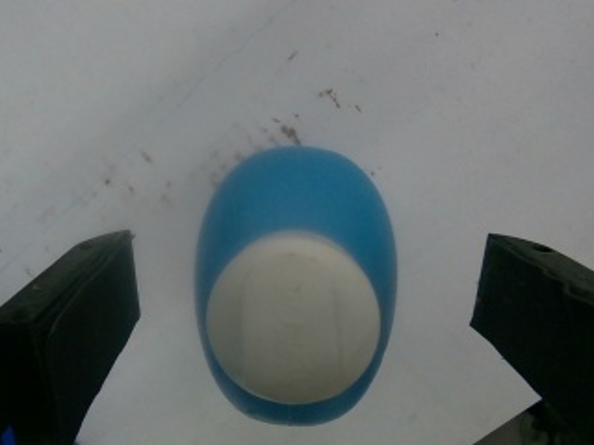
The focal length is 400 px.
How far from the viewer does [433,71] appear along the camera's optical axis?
0.823 feet

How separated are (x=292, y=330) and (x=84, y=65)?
0.831ft

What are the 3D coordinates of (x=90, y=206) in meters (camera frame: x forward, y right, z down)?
(0.257, -0.138, -0.011)

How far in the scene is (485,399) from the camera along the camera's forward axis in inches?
10.93

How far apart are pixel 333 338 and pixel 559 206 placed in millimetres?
249

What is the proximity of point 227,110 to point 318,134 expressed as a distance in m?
0.059

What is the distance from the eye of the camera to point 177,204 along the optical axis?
25.8 centimetres

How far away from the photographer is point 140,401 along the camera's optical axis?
0.898ft

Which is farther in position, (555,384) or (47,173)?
(47,173)

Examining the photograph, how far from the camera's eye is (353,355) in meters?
0.073

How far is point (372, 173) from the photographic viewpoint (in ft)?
0.848

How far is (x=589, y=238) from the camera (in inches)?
10.44

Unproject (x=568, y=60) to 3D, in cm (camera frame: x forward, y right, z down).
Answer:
(25.1, 16.0, -9.6)

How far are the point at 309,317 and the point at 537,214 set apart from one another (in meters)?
0.244

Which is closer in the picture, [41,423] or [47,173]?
[41,423]

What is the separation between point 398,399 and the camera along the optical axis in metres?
0.277

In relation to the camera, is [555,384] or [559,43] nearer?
[555,384]

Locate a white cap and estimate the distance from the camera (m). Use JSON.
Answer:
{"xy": [294, 299], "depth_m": 0.069}
